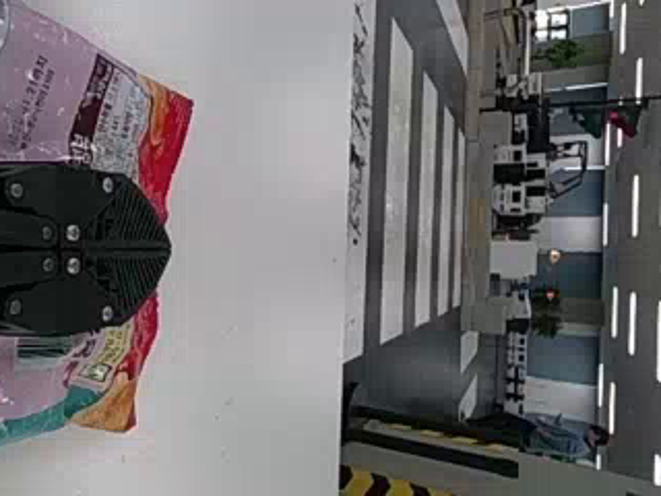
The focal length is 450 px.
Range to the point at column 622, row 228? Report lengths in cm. 1045.4 cm
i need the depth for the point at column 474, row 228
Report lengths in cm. 665.4 cm
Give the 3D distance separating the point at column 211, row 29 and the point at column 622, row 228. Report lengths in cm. 1213.6 cm
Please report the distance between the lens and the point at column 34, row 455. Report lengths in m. 0.191 m
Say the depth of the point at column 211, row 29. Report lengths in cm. 29.3 cm
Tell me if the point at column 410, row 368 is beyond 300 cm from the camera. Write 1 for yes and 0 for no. 1
